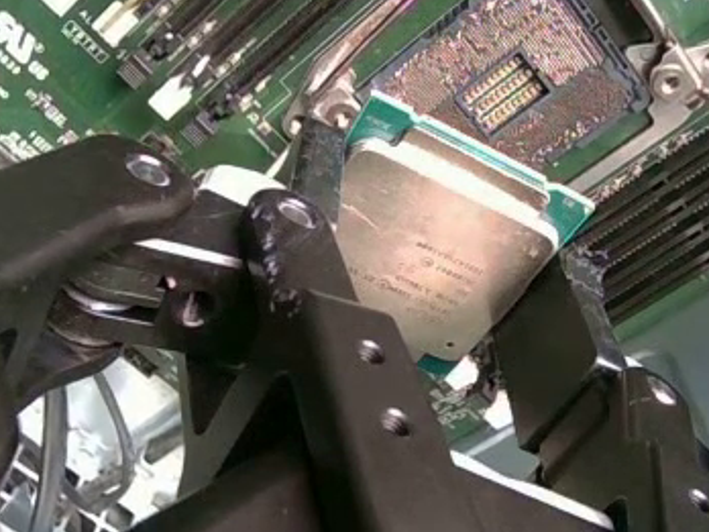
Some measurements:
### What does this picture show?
It shows a black gripper holding a processor chip near an empty socket on a green circuit board.

### How far into the scene is the spot at pixel (62, 357), counting from the camera in centimeters?
10.8cm

### When you look at this picture and think about how far things are from the camera, which would you say is nearer, the spot at pixel (7, 337) or the spot at pixel (563, 335)?
the spot at pixel (7, 337)

### Check which of the spot at pixel (257, 143) and the cpu near (434, 227) is farther from the camera.
the spot at pixel (257, 143)

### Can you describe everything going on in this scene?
A black mechanical gripper holds a computer processor with a silvery metal lid and green edges. Behind it is a green circuit board with an open, empty processor socket and long dark slots on either side. Some cables and a pale, perforated surface show at the lower left.

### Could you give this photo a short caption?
Gripper holding a processor near its socket

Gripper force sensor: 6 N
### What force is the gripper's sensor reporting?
The gripper force sensor reads 6 N.

